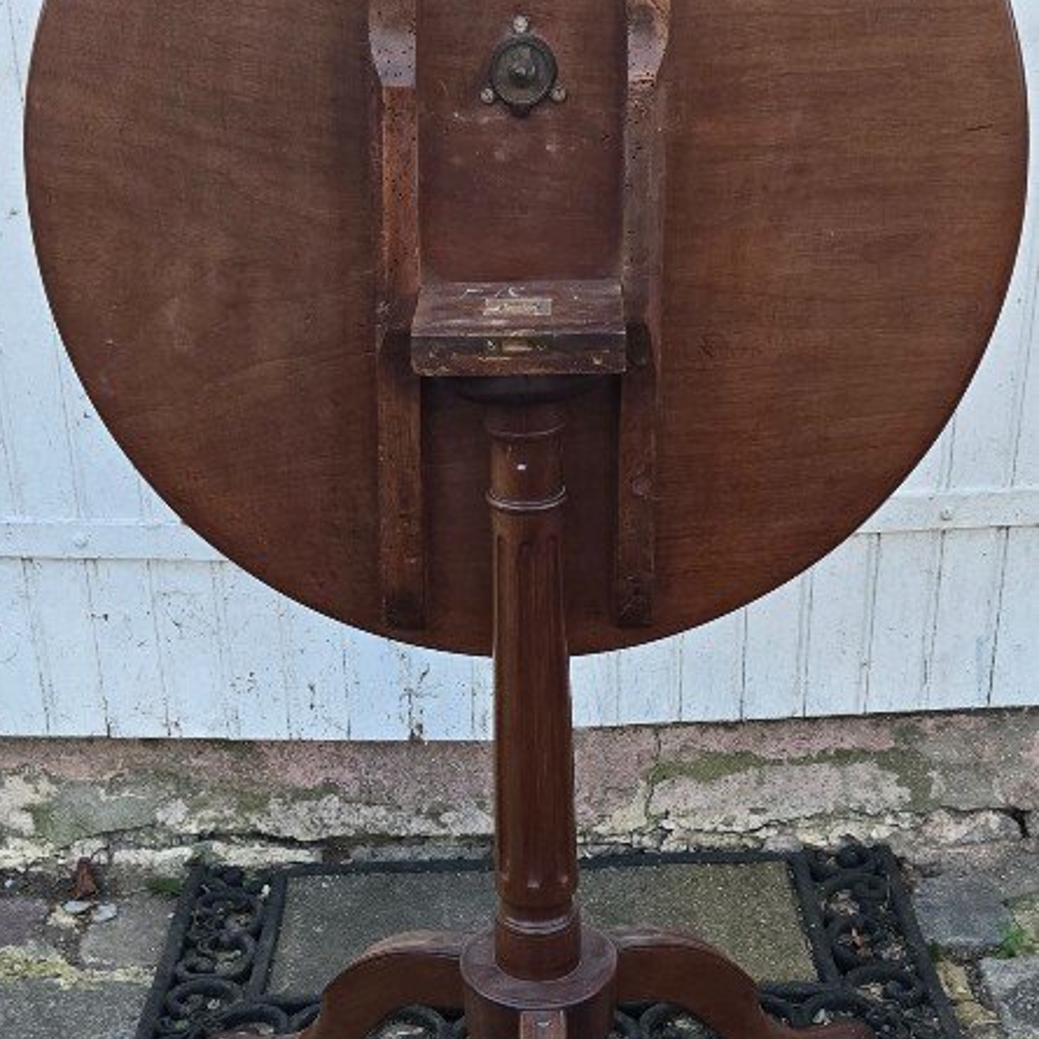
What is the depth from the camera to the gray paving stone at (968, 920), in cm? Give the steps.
Edges: (917, 915), (1011, 915)
Real span across the view ≈ 14.6 cm
Apparent span = 1011 - 917 = 94 px
Focal length ≈ 2010 px
Depth = focal length · real span / apparent span = 2010 · 14.6 / 94 = 312.2 cm
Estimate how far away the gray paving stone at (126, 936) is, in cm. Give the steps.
Edges: (81, 936), (167, 936)
Real span across the view ≈ 13.5 cm
Apparent span = 167 - 81 = 86 px
Depth = focal length · real span / apparent span = 2010 · 13.5 / 86 = 315.5 cm
